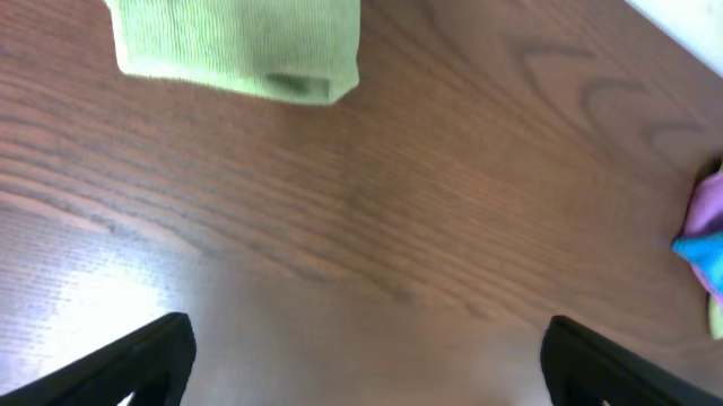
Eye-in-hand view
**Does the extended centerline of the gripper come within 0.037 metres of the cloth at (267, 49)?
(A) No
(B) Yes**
A

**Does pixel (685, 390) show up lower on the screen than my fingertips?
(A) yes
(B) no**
A

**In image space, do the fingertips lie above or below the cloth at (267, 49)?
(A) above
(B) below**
B

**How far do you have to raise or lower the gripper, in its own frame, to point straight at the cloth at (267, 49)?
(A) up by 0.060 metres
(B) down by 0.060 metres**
A

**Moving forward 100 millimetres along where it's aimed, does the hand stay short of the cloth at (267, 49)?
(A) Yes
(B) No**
A

